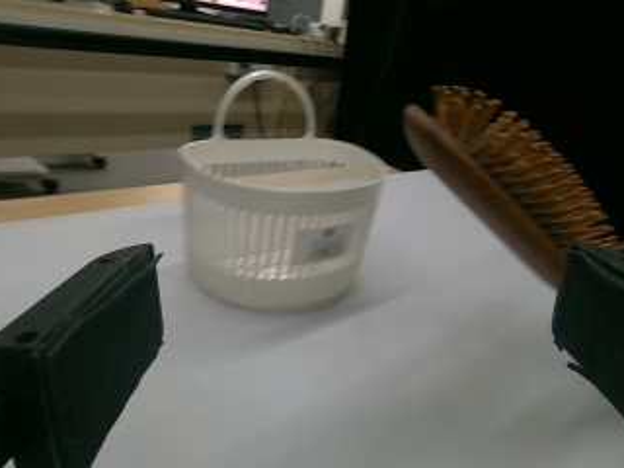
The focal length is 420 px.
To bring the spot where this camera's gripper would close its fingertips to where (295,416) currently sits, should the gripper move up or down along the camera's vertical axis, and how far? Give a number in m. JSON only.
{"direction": "down", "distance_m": 0.096}

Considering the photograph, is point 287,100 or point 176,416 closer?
point 176,416

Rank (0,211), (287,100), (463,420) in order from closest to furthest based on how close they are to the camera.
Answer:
1. (463,420)
2. (0,211)
3. (287,100)

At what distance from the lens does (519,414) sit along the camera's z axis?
265 millimetres

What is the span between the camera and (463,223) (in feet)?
1.75

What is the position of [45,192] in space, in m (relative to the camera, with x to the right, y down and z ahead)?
(-1.099, -0.173, 1.734)

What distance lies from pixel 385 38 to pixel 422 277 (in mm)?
1249

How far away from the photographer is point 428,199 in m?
0.59

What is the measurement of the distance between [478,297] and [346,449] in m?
0.21

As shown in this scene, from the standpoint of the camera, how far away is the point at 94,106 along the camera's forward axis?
131.3 centimetres

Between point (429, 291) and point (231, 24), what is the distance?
5.091ft

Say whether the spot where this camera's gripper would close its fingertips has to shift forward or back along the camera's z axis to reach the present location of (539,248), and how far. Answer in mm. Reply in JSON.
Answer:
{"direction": "forward", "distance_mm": 91}

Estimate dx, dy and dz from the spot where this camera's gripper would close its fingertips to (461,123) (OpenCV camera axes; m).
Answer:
(0.061, -0.059, 0.085)

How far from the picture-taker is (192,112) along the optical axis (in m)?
1.50

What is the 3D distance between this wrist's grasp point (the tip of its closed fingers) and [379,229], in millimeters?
376

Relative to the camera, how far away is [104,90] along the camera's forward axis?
130.2cm

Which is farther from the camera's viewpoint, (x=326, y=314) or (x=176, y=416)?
(x=326, y=314)

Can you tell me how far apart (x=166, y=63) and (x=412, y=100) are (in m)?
0.86

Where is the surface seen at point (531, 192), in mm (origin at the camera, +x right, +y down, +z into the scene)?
(103, -20, 199)

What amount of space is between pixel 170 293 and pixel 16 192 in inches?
68.49

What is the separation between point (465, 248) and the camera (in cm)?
46.9

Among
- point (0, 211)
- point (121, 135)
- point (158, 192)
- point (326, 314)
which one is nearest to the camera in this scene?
point (326, 314)

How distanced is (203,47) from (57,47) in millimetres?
345

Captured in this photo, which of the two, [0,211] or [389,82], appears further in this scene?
[389,82]

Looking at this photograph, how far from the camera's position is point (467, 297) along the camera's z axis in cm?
38.0

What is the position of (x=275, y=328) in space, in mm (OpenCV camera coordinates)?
(-26, 68, 304)

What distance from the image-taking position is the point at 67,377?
0.199 feet
